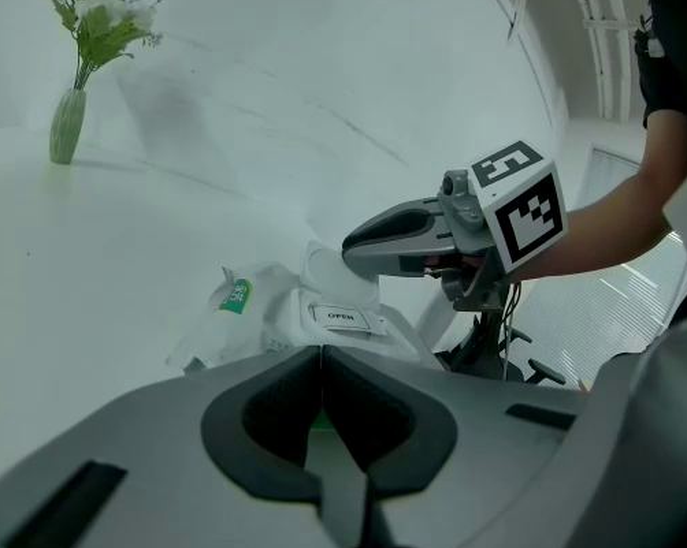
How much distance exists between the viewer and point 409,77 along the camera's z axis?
1.735 feet

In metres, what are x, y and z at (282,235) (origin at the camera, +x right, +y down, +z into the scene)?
(-0.131, -0.081, 0.425)

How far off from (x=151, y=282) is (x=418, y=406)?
0.769ft

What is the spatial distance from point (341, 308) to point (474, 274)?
0.13m

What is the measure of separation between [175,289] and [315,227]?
56.2cm

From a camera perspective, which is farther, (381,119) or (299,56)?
(381,119)

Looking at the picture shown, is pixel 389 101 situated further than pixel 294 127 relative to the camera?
Yes

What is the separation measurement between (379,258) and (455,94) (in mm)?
964

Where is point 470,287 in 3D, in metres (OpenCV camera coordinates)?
(0.124, 0.016, 0.190)

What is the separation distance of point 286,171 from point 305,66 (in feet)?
1.04

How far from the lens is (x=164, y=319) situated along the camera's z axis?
0.15m

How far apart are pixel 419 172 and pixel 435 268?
74.7 centimetres

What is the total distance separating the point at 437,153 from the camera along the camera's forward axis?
0.76 m

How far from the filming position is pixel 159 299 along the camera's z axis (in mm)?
154

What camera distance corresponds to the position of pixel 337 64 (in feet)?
1.40

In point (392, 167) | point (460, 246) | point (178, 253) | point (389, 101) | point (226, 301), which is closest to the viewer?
point (226, 301)

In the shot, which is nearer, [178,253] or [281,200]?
[178,253]

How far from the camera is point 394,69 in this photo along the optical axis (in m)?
0.49

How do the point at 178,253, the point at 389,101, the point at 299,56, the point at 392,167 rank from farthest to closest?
the point at 392,167 > the point at 389,101 > the point at 299,56 > the point at 178,253

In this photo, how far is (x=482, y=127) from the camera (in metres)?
0.79

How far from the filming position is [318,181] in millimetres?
612

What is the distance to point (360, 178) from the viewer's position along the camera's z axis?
0.67 m

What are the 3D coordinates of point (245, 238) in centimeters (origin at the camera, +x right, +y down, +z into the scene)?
(-16.4, -5.8, 32.0)
